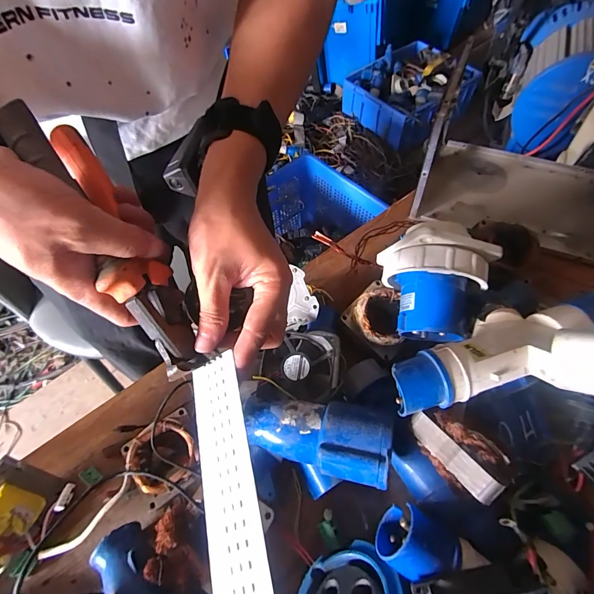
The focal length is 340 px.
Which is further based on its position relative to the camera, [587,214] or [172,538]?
[587,214]

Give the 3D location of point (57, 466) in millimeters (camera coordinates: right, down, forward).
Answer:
(-279, 198, 393)

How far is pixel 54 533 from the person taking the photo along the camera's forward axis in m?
0.351

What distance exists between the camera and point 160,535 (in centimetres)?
29.9

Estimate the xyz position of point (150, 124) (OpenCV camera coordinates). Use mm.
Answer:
(-165, -194, 382)

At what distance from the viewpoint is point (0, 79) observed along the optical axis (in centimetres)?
21.4

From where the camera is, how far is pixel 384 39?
1657mm

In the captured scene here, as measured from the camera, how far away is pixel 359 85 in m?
1.665

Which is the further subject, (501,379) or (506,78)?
(506,78)

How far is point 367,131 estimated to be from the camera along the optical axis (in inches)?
65.34

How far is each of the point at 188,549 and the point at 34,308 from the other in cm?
78.6

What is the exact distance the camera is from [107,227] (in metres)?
0.196

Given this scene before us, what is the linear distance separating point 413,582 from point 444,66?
196.8cm

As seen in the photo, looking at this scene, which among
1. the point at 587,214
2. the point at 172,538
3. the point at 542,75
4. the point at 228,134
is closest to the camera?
the point at 228,134

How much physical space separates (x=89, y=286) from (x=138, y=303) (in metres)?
0.030

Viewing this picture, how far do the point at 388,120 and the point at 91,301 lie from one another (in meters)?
1.654

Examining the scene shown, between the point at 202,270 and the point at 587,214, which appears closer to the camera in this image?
the point at 202,270

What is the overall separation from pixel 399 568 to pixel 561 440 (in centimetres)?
18.6

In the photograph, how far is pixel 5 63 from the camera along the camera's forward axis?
0.683 ft

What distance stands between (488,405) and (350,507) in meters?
0.176

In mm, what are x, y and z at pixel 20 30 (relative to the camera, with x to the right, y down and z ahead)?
(-166, -160, 206)

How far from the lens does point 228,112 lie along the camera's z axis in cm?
25.0

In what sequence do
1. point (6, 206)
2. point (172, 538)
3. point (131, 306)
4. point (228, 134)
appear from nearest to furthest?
1. point (6, 206)
2. point (131, 306)
3. point (228, 134)
4. point (172, 538)
